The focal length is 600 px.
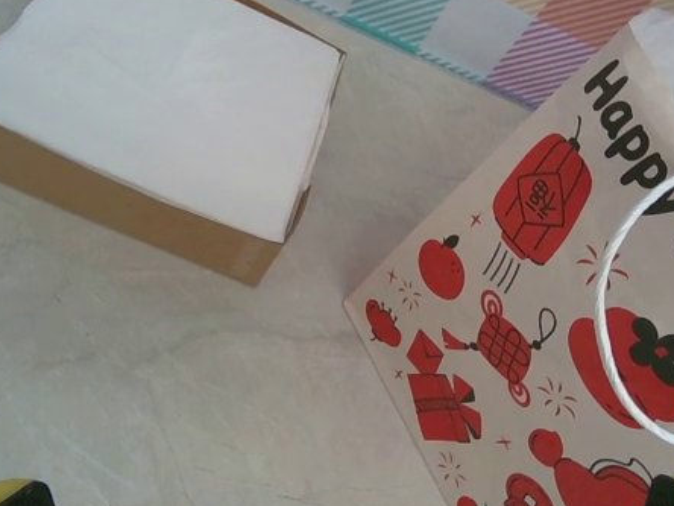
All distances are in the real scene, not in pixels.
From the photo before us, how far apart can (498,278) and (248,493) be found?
0.624ft

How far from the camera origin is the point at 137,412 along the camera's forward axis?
34.2 centimetres

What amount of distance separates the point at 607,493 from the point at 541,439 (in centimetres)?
4.1

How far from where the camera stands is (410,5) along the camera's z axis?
0.620m

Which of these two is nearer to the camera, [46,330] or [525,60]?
[46,330]

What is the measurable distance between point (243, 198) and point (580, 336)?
21.5cm

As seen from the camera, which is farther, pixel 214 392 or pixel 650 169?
pixel 214 392

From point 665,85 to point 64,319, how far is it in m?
0.328

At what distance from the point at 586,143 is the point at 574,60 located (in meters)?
0.463

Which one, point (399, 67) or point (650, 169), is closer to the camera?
point (650, 169)

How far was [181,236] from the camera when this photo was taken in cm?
38.1

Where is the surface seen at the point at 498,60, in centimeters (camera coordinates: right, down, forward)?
(17.8, -21.1, 66.3)

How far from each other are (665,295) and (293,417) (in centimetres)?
23.3

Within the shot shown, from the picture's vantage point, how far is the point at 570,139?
0.257 metres

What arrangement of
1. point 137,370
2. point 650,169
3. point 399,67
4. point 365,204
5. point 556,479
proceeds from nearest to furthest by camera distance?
point 650,169
point 556,479
point 137,370
point 365,204
point 399,67

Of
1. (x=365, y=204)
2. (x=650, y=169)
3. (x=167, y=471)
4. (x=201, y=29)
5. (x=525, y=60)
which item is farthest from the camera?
(x=525, y=60)

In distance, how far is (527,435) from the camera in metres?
0.318

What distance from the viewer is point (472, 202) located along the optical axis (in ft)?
1.030

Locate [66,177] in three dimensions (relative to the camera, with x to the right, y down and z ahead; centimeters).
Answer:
(-16.1, -4.5, 35.9)

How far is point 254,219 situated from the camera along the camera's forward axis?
1.227 feet

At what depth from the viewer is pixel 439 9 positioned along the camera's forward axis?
622 millimetres

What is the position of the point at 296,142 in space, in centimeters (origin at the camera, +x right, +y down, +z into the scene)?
(-2.8, -7.7, 42.1)

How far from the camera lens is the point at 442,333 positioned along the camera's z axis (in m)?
0.356
